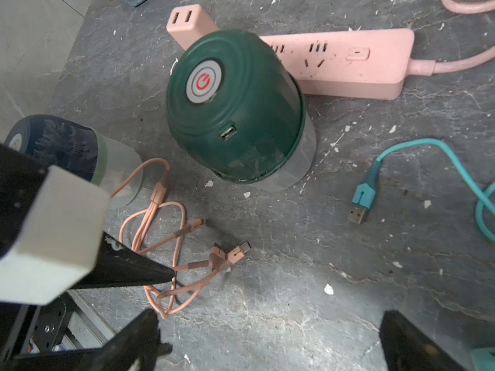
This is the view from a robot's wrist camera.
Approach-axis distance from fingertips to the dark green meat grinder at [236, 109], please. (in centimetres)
6.4 centimetres
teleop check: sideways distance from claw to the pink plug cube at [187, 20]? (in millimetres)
85 millimetres to the left
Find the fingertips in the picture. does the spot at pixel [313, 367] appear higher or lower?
lower
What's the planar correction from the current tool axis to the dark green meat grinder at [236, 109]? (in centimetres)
2.1 centimetres to the left, 6.6 centimetres up
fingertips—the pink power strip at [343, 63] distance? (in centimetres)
18.5 centimetres
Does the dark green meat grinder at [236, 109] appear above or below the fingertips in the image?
above
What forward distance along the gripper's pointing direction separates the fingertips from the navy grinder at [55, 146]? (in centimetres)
15.5 centimetres
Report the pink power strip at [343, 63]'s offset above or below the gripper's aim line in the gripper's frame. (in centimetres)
8.5 centimetres up
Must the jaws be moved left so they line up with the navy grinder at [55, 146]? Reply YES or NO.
YES
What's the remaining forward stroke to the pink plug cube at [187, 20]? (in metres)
0.204 metres
